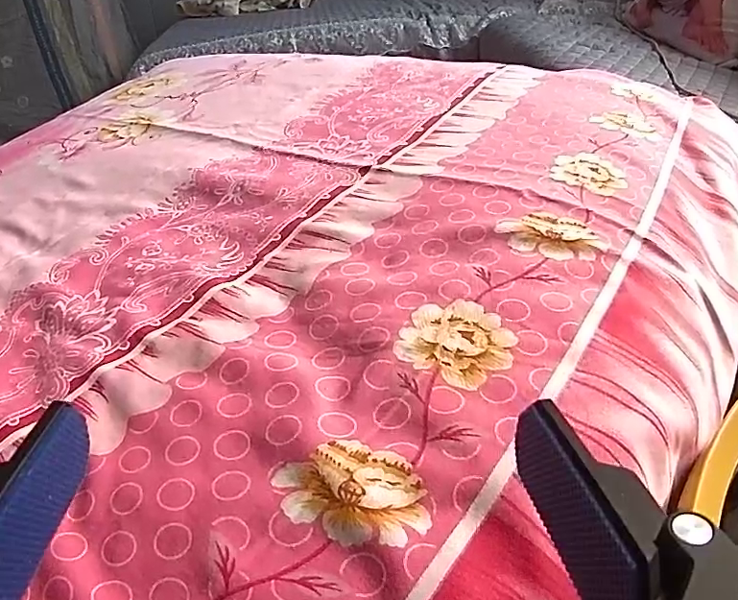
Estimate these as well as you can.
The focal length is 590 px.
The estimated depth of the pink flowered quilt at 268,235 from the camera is 0.355 meters.
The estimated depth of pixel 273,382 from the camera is 0.242 meters.
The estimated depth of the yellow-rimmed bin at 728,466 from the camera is 0.220 meters.
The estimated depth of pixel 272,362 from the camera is 0.252 meters.
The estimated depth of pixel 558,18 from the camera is 1.288 meters.
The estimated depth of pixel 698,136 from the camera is 0.394 meters.
